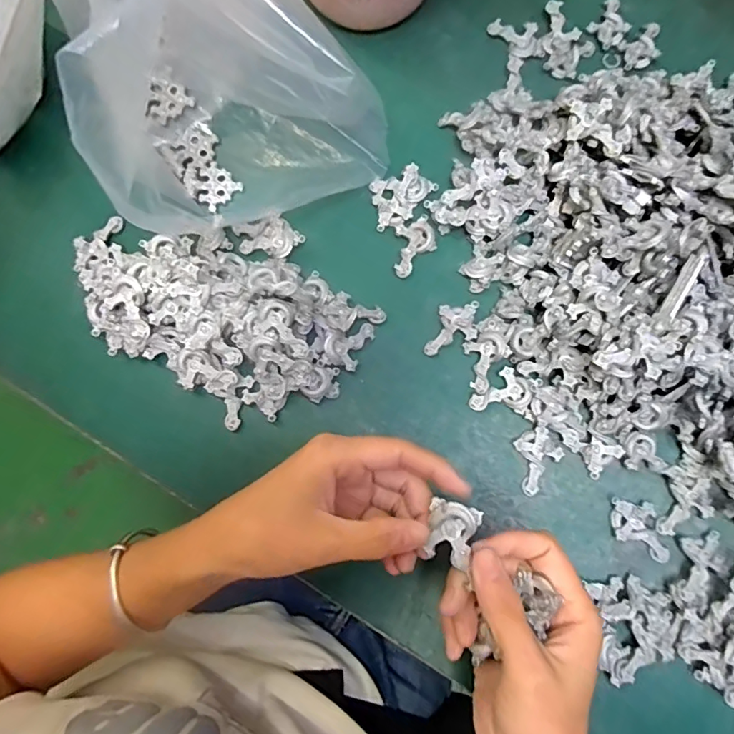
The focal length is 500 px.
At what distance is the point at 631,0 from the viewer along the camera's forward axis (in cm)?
43.6

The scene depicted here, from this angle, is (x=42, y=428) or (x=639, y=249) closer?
(x=639, y=249)

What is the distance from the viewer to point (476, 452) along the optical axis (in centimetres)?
35.6

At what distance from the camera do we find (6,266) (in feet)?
1.27

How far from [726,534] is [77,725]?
0.40m

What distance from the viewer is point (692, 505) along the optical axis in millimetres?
339

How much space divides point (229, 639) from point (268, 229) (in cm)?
31.7

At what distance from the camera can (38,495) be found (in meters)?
1.04

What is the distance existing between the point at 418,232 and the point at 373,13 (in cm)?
18.3

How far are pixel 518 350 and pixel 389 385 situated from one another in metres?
0.10

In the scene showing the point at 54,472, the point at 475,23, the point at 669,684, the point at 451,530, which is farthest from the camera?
the point at 54,472

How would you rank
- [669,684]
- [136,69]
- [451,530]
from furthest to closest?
[136,69] > [669,684] > [451,530]

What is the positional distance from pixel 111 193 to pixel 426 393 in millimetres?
232

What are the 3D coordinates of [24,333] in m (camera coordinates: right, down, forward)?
(-0.261, -0.025, 0.381)

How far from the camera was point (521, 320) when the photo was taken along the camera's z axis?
364 millimetres

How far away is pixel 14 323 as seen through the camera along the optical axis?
38.2 centimetres

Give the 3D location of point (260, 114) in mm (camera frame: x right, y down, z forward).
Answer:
(-85, -201, 398)

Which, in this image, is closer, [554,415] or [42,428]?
[554,415]

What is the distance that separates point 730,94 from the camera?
40.3 cm

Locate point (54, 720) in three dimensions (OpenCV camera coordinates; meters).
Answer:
(-0.150, 0.170, 0.240)

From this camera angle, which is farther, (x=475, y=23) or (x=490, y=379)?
(x=475, y=23)

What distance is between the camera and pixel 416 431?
0.36 meters

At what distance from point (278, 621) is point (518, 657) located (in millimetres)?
248
